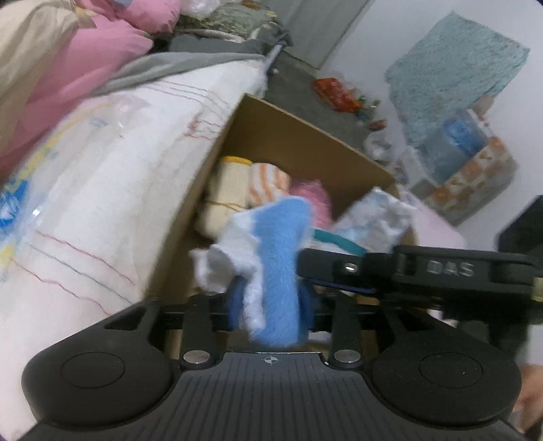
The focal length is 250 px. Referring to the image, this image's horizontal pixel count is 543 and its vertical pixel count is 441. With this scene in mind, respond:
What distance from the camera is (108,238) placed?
0.148 meters

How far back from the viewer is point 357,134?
177.5 centimetres

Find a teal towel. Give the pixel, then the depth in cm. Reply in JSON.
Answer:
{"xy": [454, 68], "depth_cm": 119.2}

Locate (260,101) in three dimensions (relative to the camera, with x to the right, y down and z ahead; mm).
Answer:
(-12, -126, 240)

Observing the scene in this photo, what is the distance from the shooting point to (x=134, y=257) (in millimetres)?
159

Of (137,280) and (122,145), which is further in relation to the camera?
(122,145)

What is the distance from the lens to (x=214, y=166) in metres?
0.259

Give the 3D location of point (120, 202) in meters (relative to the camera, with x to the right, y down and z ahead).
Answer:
(-0.112, -0.016, 0.164)

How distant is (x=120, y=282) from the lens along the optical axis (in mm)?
143

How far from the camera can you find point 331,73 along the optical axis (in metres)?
2.242

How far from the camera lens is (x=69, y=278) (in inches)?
4.70

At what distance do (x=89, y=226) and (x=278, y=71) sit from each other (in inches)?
83.06

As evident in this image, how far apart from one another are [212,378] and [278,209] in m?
0.114

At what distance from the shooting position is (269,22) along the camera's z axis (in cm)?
66.9

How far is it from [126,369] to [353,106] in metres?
2.270

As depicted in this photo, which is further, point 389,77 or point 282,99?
point 389,77

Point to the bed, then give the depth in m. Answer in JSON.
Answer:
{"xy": [112, 190], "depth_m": 0.163}

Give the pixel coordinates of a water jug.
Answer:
(458, 142)

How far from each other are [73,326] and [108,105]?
20.6 centimetres

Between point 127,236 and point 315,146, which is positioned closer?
point 127,236
